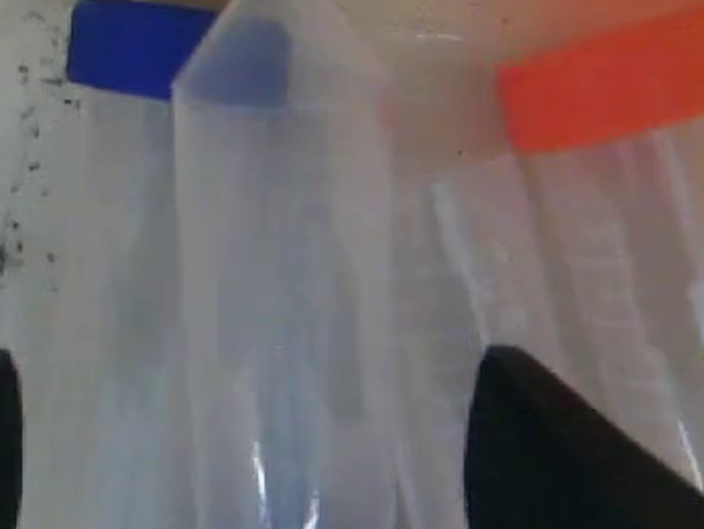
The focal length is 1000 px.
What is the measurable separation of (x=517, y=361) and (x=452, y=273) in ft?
0.18

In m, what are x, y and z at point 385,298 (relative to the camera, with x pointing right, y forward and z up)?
(0.005, 0.168, -0.005)

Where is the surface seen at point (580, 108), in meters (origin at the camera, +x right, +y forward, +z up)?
(0.034, 0.155, 0.024)

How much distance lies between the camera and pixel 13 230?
0.568 ft

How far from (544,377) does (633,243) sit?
0.06 meters

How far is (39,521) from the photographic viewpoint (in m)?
0.18

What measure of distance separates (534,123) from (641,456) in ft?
0.24

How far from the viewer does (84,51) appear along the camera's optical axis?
0.15 m

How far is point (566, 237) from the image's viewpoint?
0.17 meters

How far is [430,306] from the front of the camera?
6.66 inches

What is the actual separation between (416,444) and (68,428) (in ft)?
0.20

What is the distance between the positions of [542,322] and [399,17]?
0.06 meters

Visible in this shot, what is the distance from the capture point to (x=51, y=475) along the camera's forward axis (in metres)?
0.18

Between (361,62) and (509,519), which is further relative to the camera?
(361,62)

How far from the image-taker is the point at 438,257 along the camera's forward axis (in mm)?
168

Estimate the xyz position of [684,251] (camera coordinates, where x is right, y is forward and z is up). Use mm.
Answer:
(51, 163, 2)

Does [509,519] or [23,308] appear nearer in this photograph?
[509,519]

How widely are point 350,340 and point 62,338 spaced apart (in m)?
0.05

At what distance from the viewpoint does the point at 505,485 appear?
11.0 cm

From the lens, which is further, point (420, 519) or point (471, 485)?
point (420, 519)

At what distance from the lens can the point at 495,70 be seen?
6.39 inches
